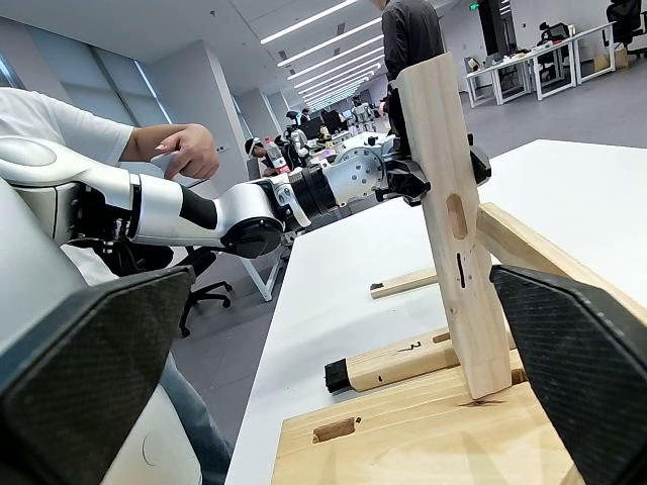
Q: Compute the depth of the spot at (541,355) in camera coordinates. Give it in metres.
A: 0.075 metres
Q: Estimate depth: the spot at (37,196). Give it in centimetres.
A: 22.6 centimetres
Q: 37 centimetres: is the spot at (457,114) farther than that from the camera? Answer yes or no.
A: no
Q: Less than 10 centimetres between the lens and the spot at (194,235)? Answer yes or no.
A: no
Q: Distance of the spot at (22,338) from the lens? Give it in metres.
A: 0.063 metres
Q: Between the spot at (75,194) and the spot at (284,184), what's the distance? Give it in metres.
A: 0.187 metres
